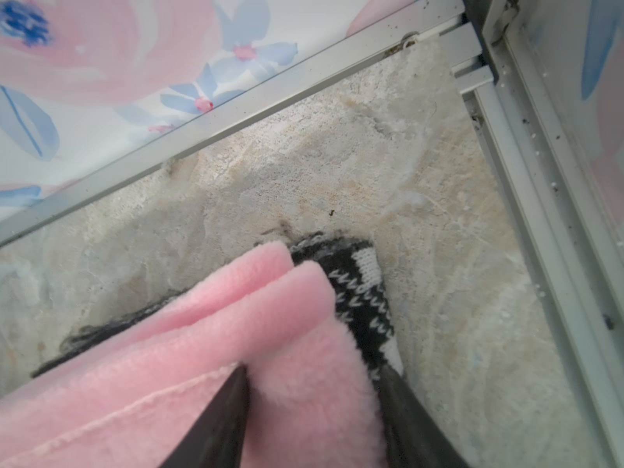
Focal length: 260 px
Operator: Guess how far the surface at (305, 99) is from the lens. (in m)
Robot: 0.189 m
Operator: The surface at (353, 300) and the surface at (64, 146): which one is nearer to the camera?
Robot: the surface at (353, 300)
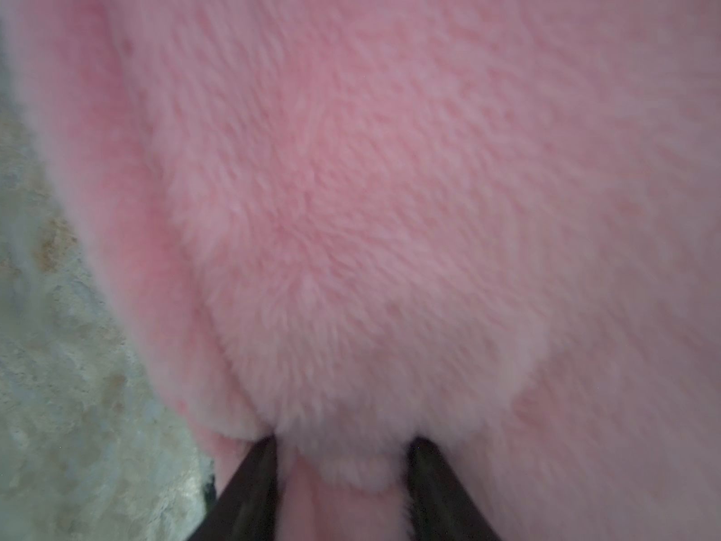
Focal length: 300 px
Operator: Guess how far the folded pink blanket @ (405, 211) is from the lens. (in m)
Robot: 0.067 m
Operator: The surface at (83, 270) and the surface at (182, 203): which one is nearer to the camera?
Robot: the surface at (182, 203)
